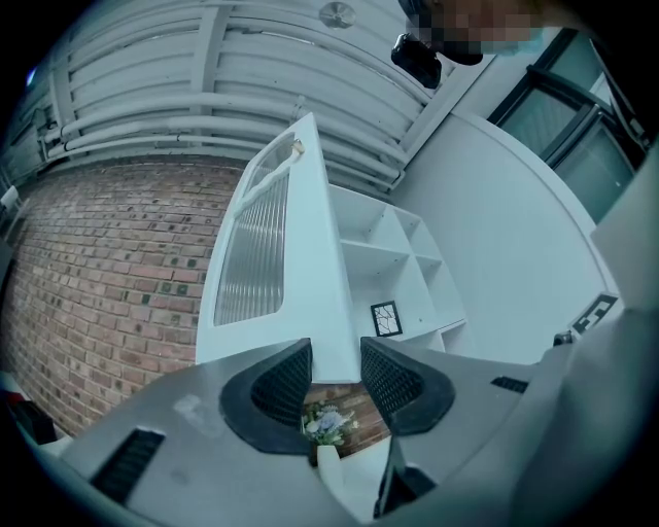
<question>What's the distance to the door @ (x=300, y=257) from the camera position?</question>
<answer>14.0 cm</answer>
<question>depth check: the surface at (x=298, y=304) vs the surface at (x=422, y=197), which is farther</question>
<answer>the surface at (x=422, y=197)</answer>
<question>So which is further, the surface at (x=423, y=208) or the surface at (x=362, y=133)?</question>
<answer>the surface at (x=423, y=208)</answer>
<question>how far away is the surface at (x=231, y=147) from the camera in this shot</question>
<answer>92.8 cm</answer>
